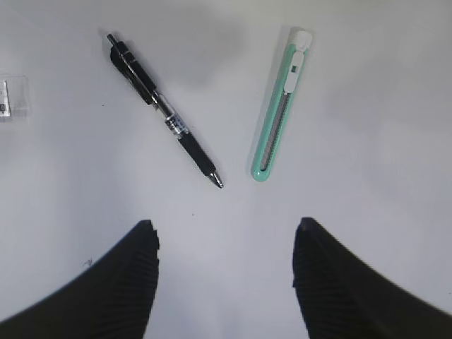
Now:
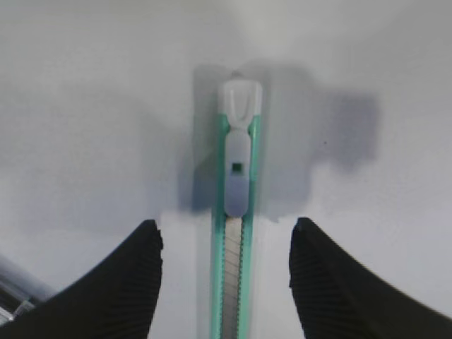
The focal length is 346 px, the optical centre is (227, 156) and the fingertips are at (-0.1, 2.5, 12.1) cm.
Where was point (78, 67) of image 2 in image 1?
out of view
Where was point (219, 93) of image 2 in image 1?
[294, 35]
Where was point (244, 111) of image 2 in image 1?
[304, 42]
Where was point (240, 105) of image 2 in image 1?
[302, 41]
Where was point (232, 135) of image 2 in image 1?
[295, 53]
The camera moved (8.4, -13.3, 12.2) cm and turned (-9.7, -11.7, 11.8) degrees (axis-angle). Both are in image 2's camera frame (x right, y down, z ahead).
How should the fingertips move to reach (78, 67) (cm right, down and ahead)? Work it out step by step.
Same point in image 1: out of view, so can't triangulate
Estimated depth: about 12.4 cm
Right of the camera = (x - centre x) * depth / focal length = (78 - 227) * 12.4 / 346 = -5.3 cm
Down from the camera = (y - centre y) * depth / focal length = (67 - 156) * 12.4 / 346 = -3.2 cm
From the fingertips = (right, down, depth) - fingertips = (-5.3, -3.2, 12.4) - (-0.1, 2.5, 12.1) = (-5.2, -5.7, 0.3) cm
Would closing now pinch that exact spot? no
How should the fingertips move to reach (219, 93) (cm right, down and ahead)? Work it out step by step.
Same point in image 1: (294, 35)
Lens distortion: small
With the camera's turn undone = (294, 35) rotated by (9.7, 11.7, -11.8) degrees = (343, -66)
Parallax in y = -66 - 93 = -159 px
Pixels from centre = -66 - 156 = -222 px
Depth = (focal length * move down - pixels from centre * move ahead) / parallax = (346 * (-13.3) - (-222) * 12.2) / (-159) = (-4601.8 - (-2708.4)) / (-159) = -1893.4 / (-159) = 11.9 cm
Right of the camera = (x - centre x) * depth / focal length = (219 - 227) * 11.9 / 346 = -0.3 cm
Down from the camera = (y - centre y) * depth / focal length = (93 - 156) * 11.9 / 346 = -2.2 cm
From the fingertips = (right, down, depth) - fingertips = (-0.3, -2.2, 11.9) - (-0.1, 2.5, 12.1) = (-0.2, -4.7, -0.2) cm
Would closing now pinch that exact spot? no
